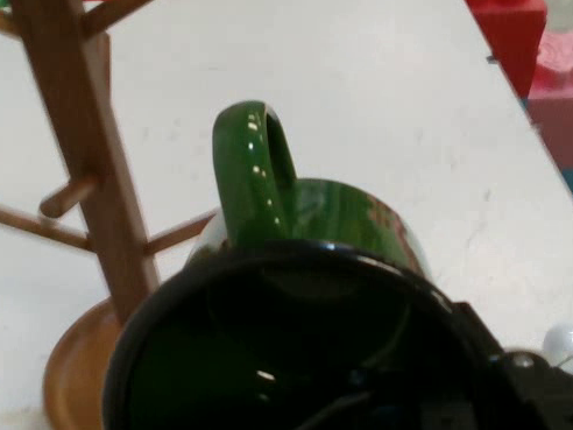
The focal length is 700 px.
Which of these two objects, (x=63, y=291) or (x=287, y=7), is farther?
(x=287, y=7)

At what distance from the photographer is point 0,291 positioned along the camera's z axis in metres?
0.556

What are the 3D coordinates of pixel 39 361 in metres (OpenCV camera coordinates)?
(-0.173, 0.103, 0.507)

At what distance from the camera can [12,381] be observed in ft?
1.630

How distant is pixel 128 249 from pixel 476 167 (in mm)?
369

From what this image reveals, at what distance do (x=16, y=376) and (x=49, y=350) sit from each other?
0.090 feet

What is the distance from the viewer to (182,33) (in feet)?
2.717

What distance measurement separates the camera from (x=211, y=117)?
27.83 inches

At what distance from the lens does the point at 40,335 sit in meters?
0.524

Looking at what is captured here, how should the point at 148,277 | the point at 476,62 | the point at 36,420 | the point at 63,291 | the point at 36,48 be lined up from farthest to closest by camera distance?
the point at 476,62 → the point at 63,291 → the point at 36,420 → the point at 148,277 → the point at 36,48

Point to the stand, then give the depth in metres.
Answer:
(77, 173), 0.320 metres

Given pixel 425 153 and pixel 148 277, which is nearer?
pixel 148 277

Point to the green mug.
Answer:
(296, 220)

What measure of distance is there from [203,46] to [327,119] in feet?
0.657

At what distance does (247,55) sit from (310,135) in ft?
0.534

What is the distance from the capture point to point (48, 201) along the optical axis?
0.884ft

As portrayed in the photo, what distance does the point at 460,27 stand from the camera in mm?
803

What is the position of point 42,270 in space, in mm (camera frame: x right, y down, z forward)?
(-192, 44, 570)

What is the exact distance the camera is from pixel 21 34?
0.275 meters
